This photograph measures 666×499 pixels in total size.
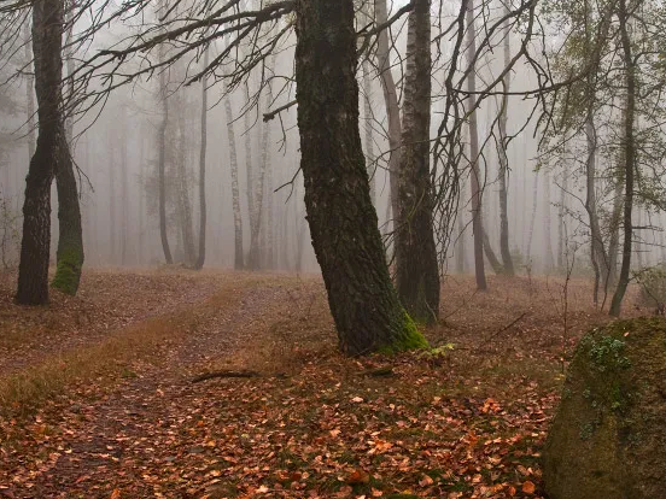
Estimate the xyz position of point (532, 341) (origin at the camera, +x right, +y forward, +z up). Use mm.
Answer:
(2952, 9161, -1356)

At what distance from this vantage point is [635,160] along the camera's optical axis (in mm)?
12314

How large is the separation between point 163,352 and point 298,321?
3006 mm

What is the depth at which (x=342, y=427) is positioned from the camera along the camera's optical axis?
585cm

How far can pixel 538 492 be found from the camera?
4343 mm

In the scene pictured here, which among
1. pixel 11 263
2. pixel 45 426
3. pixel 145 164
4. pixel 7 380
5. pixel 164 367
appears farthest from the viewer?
pixel 145 164

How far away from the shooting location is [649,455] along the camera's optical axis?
3.80 metres

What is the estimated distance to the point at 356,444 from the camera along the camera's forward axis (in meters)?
5.45

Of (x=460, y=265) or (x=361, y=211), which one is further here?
(x=460, y=265)

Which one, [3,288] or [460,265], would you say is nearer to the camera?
[3,288]

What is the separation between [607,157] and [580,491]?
1212cm

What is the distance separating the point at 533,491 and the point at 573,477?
385 mm

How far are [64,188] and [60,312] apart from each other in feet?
12.5

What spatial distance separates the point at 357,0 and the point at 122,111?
35504 millimetres

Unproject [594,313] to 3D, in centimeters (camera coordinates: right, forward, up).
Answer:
(517, 1219, -127)

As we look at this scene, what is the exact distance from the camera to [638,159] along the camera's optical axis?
13381 millimetres

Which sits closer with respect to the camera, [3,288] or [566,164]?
[3,288]

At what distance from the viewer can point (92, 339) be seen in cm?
1147

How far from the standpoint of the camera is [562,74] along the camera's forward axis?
12.9m

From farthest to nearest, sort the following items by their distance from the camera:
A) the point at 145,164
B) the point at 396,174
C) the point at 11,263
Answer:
the point at 145,164, the point at 11,263, the point at 396,174

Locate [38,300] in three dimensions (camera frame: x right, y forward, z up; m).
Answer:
(-5.93, 13.02, -1.02)

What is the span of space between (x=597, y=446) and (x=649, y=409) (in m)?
0.41

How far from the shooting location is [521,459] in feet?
15.5
